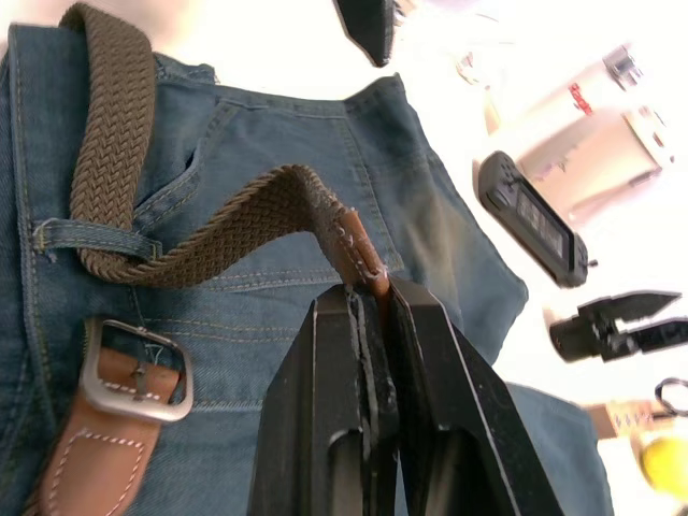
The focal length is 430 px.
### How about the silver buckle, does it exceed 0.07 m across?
No

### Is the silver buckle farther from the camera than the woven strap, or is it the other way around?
The silver buckle

